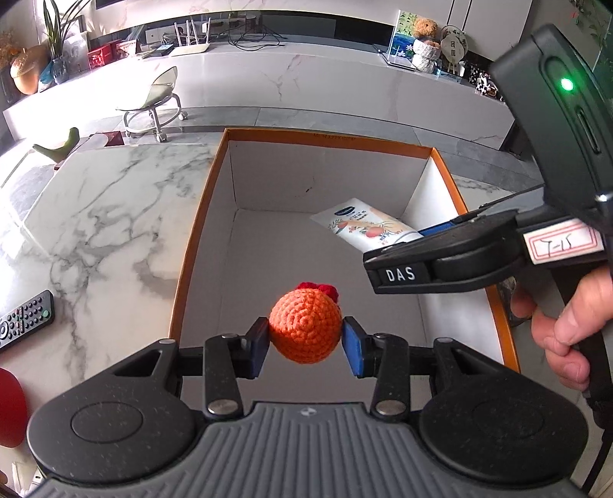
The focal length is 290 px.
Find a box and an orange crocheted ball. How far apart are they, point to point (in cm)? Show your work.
Box: at (256, 243), depth ≈ 31.2 cm
Orange crocheted ball: at (305, 320), depth ≈ 13.1 cm
Difference in the image plane ≈ 7.1 cm
Depth difference = 31.2 - 13.1 = 18.1 cm
Distance = √(difference in the image plane² + depth difference²) = √(7.1² + 18.1²) = 19.4 cm
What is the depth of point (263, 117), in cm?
124.4
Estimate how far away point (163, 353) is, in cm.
8.3
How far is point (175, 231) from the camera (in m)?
0.316
